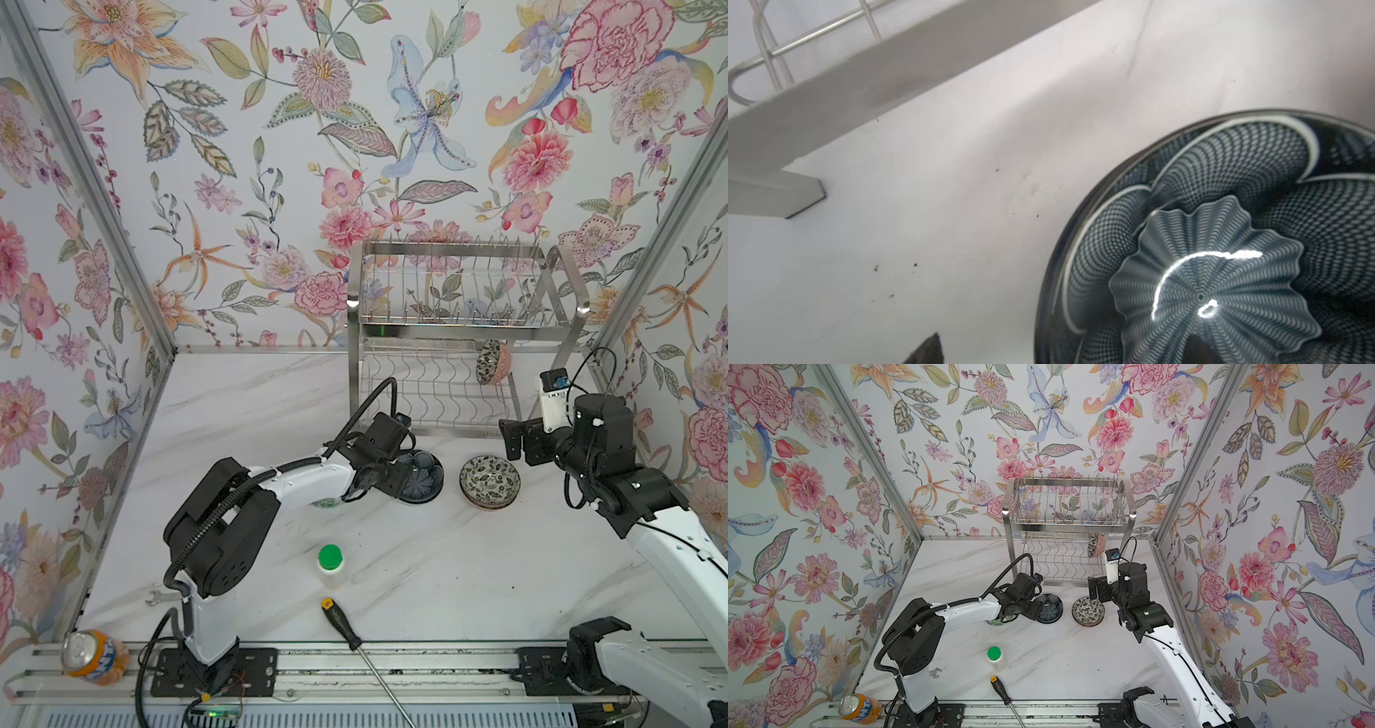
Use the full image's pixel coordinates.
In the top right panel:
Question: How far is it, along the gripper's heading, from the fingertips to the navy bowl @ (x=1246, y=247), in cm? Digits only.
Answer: 3.2

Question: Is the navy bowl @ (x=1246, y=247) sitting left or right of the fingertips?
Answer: right

